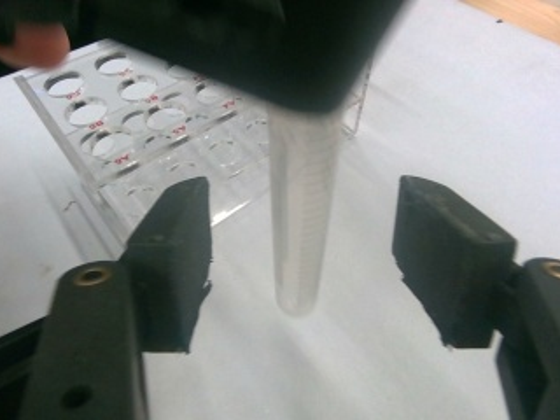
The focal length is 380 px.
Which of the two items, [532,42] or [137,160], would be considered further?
[532,42]

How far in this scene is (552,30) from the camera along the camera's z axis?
352 millimetres

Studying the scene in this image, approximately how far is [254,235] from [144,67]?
0.098 meters

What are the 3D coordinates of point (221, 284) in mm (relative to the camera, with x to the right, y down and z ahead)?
(-29, 37, 187)

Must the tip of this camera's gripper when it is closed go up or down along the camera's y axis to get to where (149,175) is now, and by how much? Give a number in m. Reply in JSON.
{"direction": "up", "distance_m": 0.023}

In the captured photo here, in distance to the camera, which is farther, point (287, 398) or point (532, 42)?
point (532, 42)

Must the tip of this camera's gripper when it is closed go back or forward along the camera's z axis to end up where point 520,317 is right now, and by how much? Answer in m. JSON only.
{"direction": "back", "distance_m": 0.044}

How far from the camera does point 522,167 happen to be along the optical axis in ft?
0.753

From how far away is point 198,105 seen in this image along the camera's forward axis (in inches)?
6.30

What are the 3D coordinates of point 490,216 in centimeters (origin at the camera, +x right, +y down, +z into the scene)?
(11.5, 0.3, 20.8)

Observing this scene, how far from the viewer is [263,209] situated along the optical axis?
0.213 m

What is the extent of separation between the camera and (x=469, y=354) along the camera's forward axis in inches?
6.56

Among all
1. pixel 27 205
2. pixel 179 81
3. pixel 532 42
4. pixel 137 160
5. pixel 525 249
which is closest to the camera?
pixel 137 160

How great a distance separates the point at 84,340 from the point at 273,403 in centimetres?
11.9

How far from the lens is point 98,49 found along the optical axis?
0.182 metres

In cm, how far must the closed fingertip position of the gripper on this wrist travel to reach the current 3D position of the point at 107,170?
7.9

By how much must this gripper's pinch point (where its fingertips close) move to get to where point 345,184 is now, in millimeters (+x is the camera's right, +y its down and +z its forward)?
(30, -21, 110)

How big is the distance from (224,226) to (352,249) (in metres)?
0.069

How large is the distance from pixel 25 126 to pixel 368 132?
0.758ft

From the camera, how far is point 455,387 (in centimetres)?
15.9

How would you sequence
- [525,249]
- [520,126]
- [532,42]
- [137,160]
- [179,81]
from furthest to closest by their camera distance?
[532,42] → [520,126] → [525,249] → [179,81] → [137,160]

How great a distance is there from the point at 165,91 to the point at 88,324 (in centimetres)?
12.8

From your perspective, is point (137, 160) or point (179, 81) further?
point (179, 81)

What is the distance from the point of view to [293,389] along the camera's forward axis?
6.26 inches

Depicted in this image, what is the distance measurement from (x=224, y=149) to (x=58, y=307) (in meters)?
0.135

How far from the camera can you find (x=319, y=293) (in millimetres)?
184

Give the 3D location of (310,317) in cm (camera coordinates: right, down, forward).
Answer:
(1.4, 5.0, 17.7)
